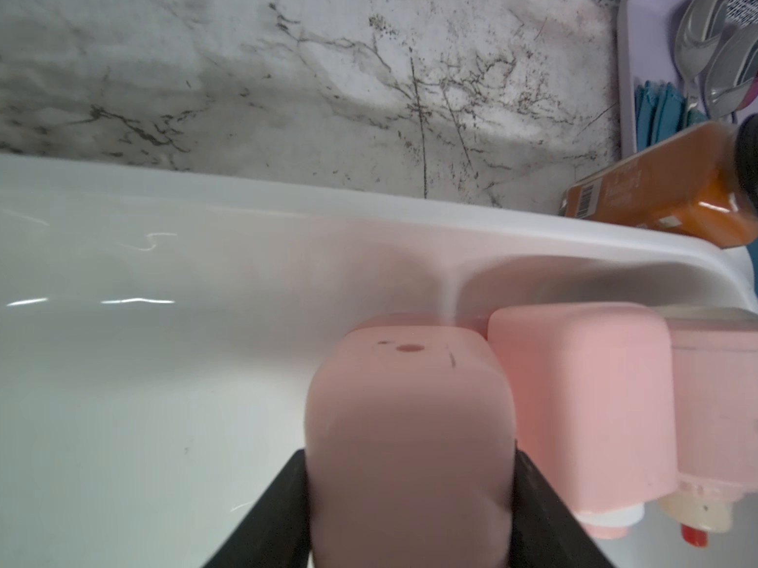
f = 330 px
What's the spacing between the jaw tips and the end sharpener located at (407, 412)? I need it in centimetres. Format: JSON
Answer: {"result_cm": 3.5}
